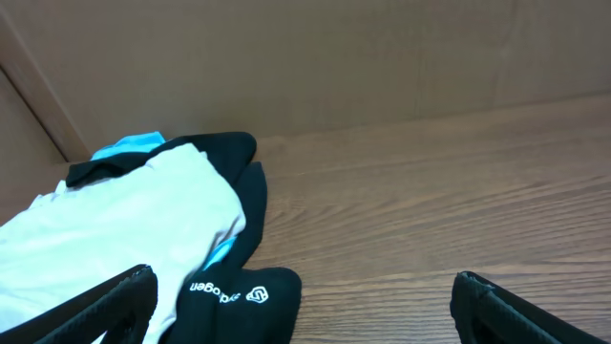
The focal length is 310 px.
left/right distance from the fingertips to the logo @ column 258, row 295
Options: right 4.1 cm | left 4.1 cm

left 4.1 cm

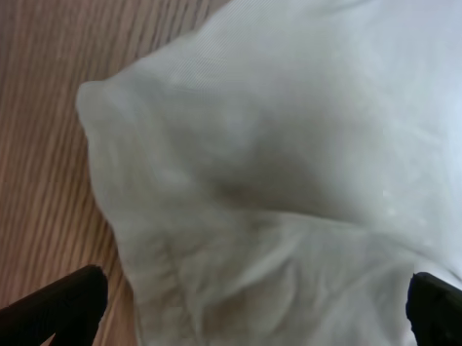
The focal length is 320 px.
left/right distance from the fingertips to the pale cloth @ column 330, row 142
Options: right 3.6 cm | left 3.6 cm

right 3.6 cm

